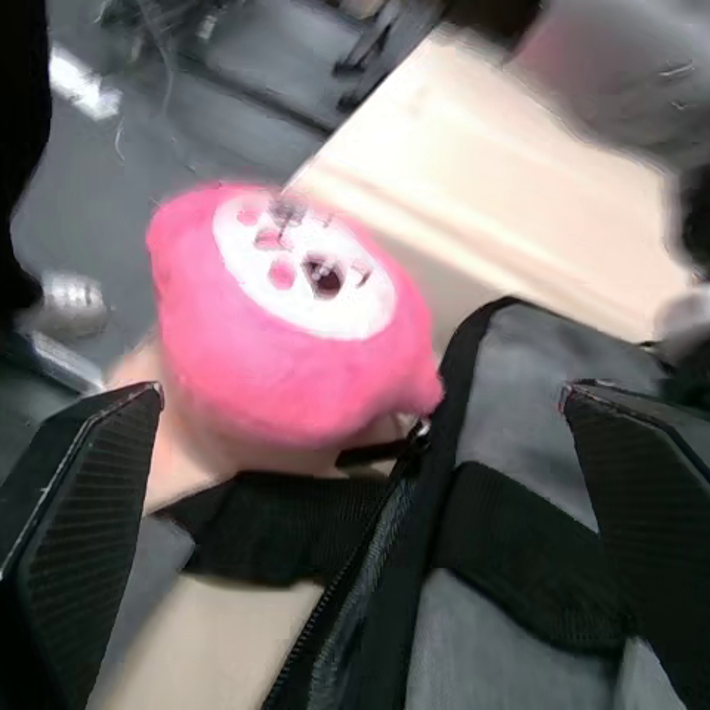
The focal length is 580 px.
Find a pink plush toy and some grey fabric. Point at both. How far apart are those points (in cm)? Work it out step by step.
Pink plush toy: at (295, 329), depth: about 18.2 cm
Grey fabric: at (536, 351), depth: about 24.3 cm
Gap across the image: about 10.0 cm
Depth gap = 24.3 - 18.2 = 6.1 cm
Total distance = sqrt(gap across the image^2 + depth gap^2) = sqrt(10.0^2 + 6.1^2) = 11.7 cm
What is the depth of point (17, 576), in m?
0.058
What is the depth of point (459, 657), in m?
0.150
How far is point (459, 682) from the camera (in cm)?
14.6
